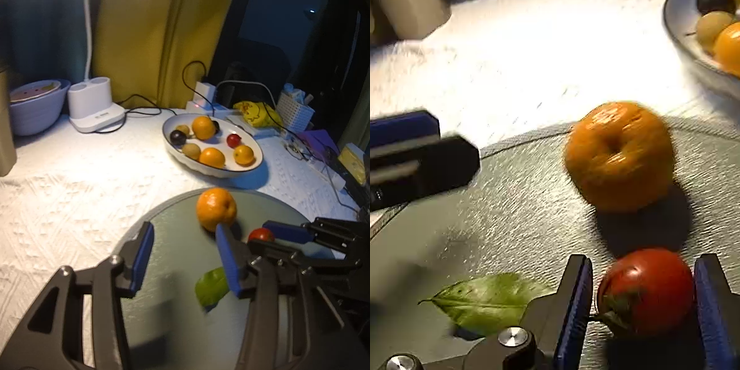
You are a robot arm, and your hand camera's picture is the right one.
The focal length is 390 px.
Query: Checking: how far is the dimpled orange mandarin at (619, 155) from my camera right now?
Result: 13.7 cm
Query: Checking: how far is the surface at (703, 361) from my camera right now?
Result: 11.3 cm
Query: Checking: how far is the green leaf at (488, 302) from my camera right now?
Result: 15.3 cm
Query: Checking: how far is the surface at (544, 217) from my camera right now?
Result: 17.5 cm
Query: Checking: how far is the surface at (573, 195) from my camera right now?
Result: 17.7 cm
